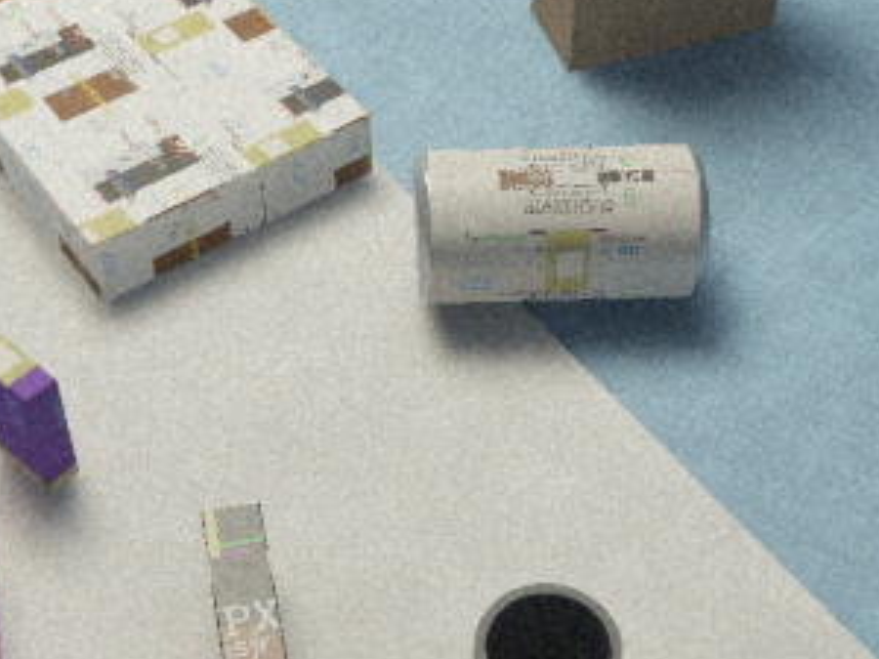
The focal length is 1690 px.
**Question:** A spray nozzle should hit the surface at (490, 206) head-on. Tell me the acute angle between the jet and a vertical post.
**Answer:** 30 degrees.

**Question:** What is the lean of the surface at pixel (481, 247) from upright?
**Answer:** 30 degrees.

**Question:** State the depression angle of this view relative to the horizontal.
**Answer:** 50 degrees.

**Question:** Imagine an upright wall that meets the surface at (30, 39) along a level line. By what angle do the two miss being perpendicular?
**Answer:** 0 degrees.

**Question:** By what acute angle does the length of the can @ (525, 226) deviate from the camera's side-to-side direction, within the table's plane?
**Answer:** 3 degrees.

